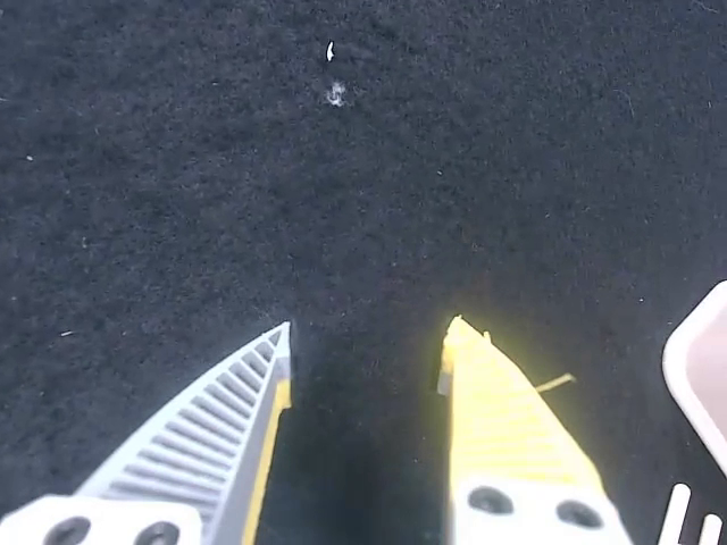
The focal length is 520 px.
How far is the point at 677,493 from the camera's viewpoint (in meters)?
0.19

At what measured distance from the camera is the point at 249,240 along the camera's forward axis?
0.16 meters

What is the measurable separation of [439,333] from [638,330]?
8.7 cm

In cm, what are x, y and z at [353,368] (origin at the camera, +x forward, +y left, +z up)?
(16.4, -0.1, -3.3)

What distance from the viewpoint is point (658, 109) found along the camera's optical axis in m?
0.24

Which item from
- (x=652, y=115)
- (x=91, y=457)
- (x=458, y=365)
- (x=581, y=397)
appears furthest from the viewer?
(x=652, y=115)

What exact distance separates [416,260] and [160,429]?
10.9cm

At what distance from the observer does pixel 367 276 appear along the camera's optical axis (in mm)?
173

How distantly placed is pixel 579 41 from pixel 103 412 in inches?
9.35

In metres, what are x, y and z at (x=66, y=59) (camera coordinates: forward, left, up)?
(0.159, 0.087, 0.063)

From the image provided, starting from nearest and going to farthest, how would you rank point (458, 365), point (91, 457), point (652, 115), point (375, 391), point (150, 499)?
point (150, 499)
point (458, 365)
point (91, 457)
point (375, 391)
point (652, 115)

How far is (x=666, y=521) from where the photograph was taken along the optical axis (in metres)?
0.19

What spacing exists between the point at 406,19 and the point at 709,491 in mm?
216

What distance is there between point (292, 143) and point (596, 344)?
0.14 m

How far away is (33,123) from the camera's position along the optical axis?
5.98 inches

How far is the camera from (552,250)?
0.653 feet

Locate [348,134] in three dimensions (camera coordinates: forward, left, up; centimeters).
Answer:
(18.3, 0.1, 4.7)

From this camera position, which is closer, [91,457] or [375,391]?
[91,457]

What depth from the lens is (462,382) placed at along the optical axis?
0.362ft

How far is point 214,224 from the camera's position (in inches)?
6.34

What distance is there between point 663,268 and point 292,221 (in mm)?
156

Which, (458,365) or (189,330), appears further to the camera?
(189,330)

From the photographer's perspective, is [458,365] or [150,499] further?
[458,365]
